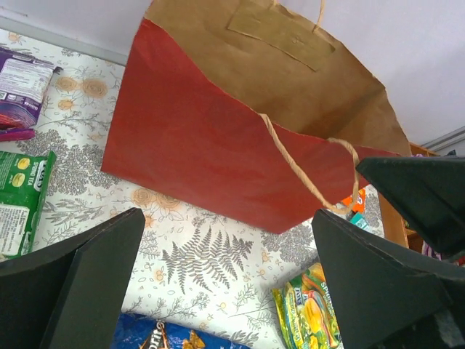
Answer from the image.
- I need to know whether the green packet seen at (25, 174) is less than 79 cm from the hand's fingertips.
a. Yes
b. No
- a. Yes
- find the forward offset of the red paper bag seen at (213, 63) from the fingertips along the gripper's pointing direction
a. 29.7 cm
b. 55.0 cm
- a. 29.7 cm
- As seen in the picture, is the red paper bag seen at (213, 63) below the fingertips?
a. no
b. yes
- a. no
